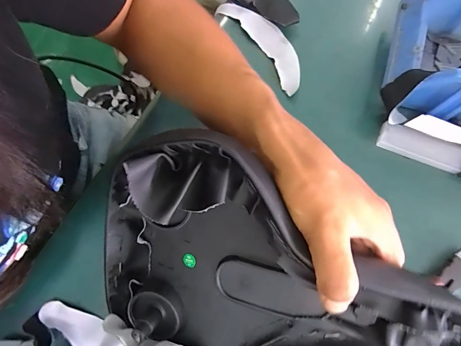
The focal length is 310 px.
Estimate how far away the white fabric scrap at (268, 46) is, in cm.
33.9
